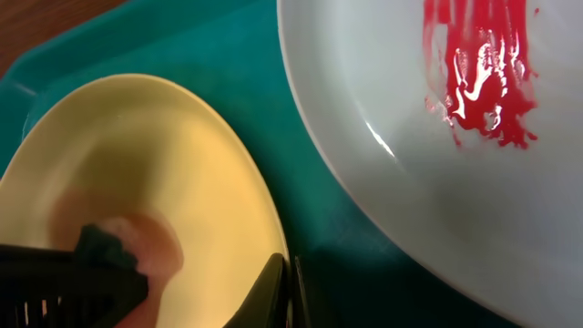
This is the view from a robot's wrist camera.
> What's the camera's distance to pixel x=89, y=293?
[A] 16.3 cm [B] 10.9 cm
B
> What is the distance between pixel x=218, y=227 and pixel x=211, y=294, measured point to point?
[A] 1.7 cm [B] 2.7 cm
B
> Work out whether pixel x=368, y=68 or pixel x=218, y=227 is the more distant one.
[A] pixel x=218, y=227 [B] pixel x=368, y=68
A
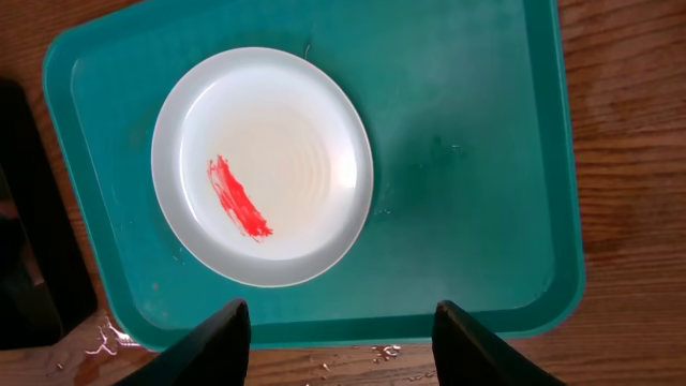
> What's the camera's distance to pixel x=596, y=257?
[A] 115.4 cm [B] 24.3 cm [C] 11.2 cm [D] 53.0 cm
B
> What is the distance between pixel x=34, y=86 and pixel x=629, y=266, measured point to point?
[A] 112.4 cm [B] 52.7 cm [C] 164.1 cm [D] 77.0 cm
B
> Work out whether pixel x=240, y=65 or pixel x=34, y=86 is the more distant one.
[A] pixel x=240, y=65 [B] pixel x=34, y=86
B
